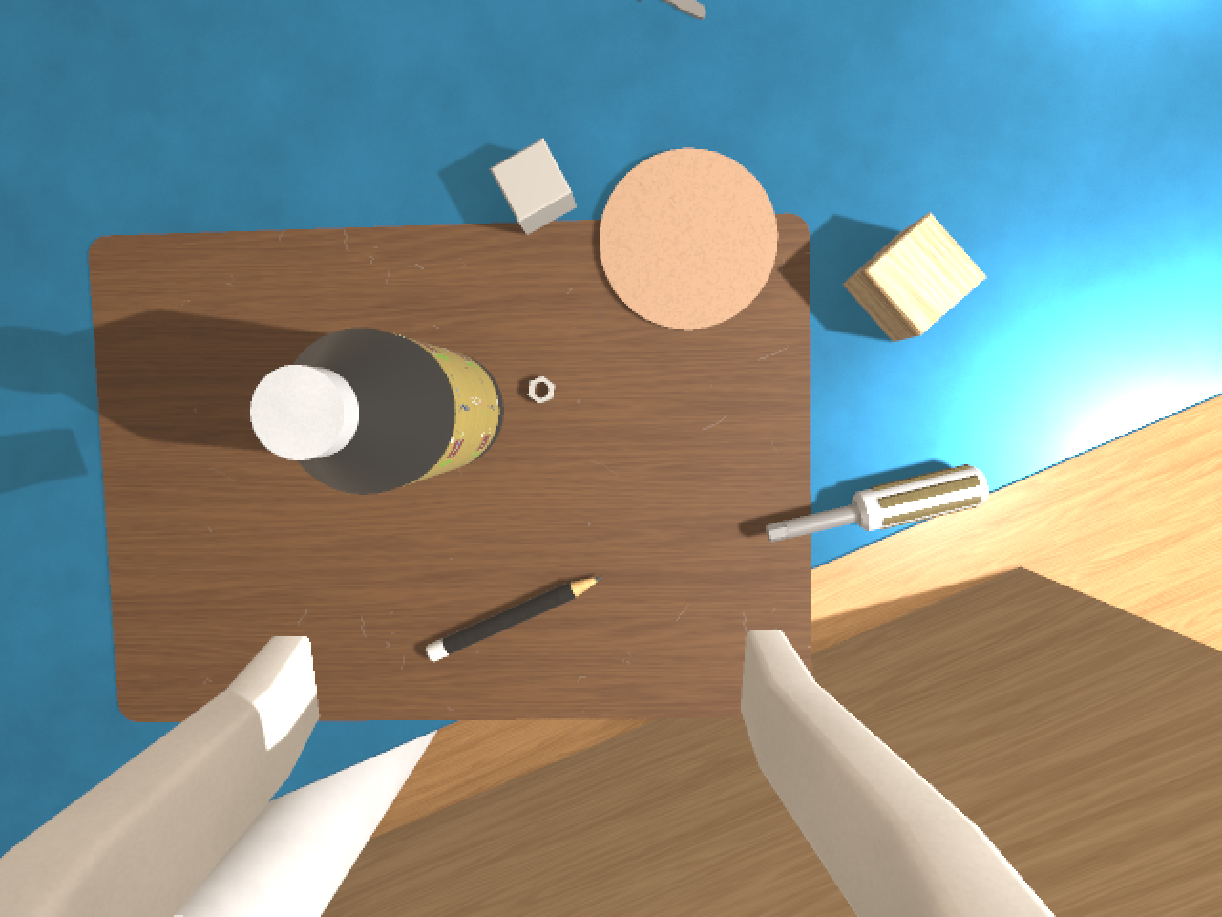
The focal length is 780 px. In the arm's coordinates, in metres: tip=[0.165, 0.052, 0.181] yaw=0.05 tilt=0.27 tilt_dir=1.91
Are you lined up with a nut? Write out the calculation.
Nut: at (535, 396)
Going straight down, the gripper lands at: (601, 505)
Offset right in the image ≈ -0.035 m
Offset up in the image ≈ 0.060 m
Image right, in the arm's axes = (cos(yaw), sin(yaw)) = (cos(0.05), sin(0.05)) = (0.999, 0.050)
Image up, in the arm's axes = (-sin(yaw), cos(yaw)) = (-0.050, 0.999)
Move = offset right × image right + offset up × image up = -0.035 × (0.999, 0.050) + 0.060 × (-0.050, 0.999) = (-0.038, 0.058) m
Target = tip + move = (0.165, 0.052) + (-0.038, 0.058) = (0.127, 0.110) m
Distance to move = √((-0.038)² + 0.058²) = 0.069 m
Lined up (within 0.02 m)? 0.069 ≥ 0.02, so no
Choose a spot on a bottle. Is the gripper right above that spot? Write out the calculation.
Bottle: at (377, 409)
Going straight down, the gripper lands at: (601, 505)
Offset right in the image ≈ -0.069 m
Offset up in the image ≈ 0.054 m
Image right, in the arm's axes = (cos(yaw), sin(yaw)) = (cos(0.05), sin(0.05)) = (0.999, 0.050)
Image up, in the arm's axes = (-sin(yaw), cos(yaw)) = (-0.050, 0.999)
Move = offset right × image right + offset up × image up = -0.069 × (0.999, 0.050) + 0.054 × (-0.050, 0.999) = (-0.072, 0.050) m
Target = tip + move = (0.165, 0.052) + (-0.072, 0.050) = (0.093, 0.102) m
Distance to move = √((-0.072)² + 0.050²) = 0.088 m
Lined up (within 0.02 m)? 0.088 ≥ 0.02, so no
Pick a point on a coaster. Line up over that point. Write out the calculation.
Coaster: at (688, 239)
Going straight down, the gripper lands at: (601, 505)
Offset right in the image ≈ 0.047 m
Offset up in the image ≈ 0.143 m
Image right, in the arm's axes = (cos(yaw), sin(yaw)) = (cos(0.05), sin(0.05)) = (0.999, 0.050)
Image up, in the arm's axes = (-sin(yaw), cos(yaw)) = (-0.050, 0.999)
Move = offset right × image right + offset up × image up = 0.047 × (0.999, 0.050) + 0.143 × (-0.050, 0.999) = (0.040, 0.145) m
Target = tip + move = (0.165, 0.052) + (0.040, 0.145) = (0.205, 0.197) m
Distance to move = √(0.040² + 0.145²) = 0.150 m
Already lined up (within 0.02 m)? 0.150 ≥ 0.02, so no
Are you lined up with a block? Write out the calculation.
Block: at (533, 186)
Going straight down, the gripper lands at: (601, 505)
Offset right in the image ≈ -0.032 m
Offset up in the image ≈ 0.165 m
Image right, in the arm's axes = (cos(yaw), sin(yaw)) = (cos(0.05), sin(0.05)) = (0.999, 0.050)
Image up, in the arm's axes = (-sin(yaw), cos(yaw)) = (-0.050, 0.999)
Move = offset right × image right + offset up × image up = -0.032 × (0.999, 0.050) + 0.165 × (-0.050, 0.999) = (-0.040, 0.163) m
Target = tip + move = (0.165, 0.052) + (-0.040, 0.163) = (0.125, 0.215) m
Distance to move = √((-0.040)² + 0.163²) = 0.168 m
Lined up (within 0.02 m)? 0.168 ≥ 0.02, so no
